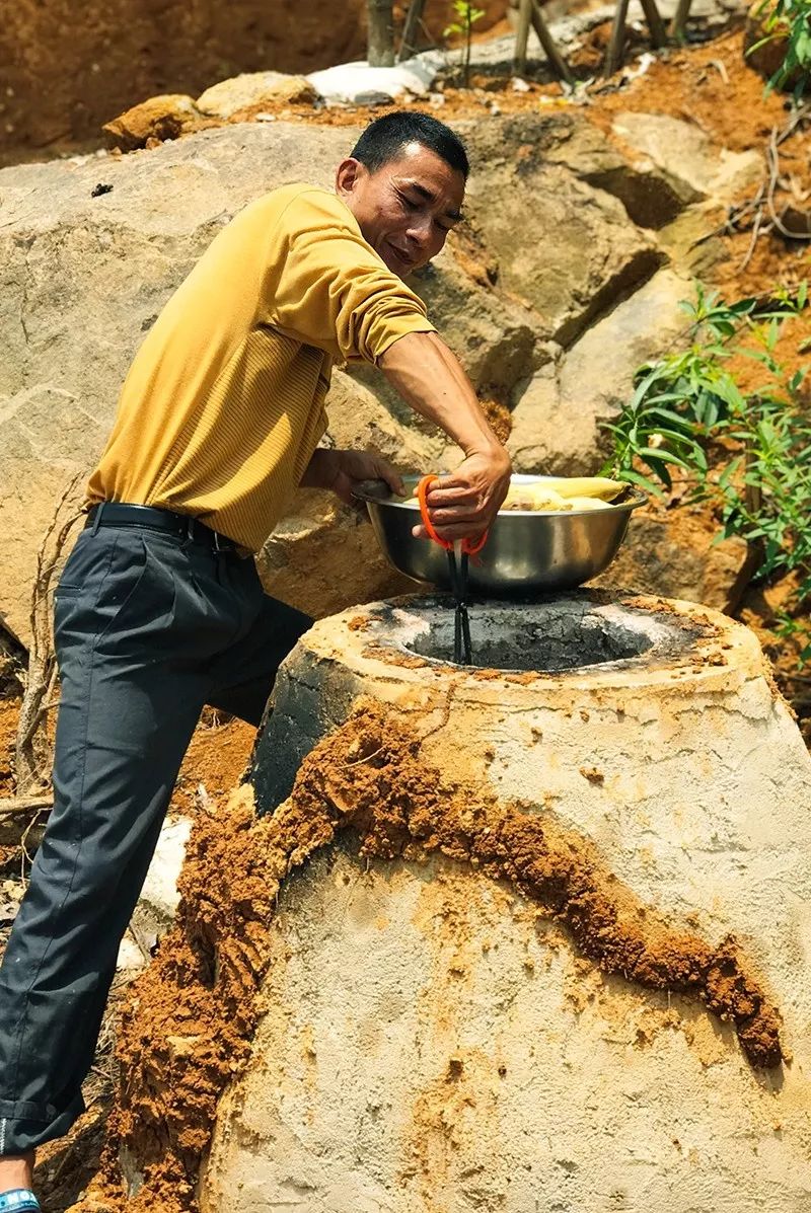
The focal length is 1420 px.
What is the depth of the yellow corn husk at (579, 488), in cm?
313.9
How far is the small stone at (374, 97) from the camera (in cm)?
636.7
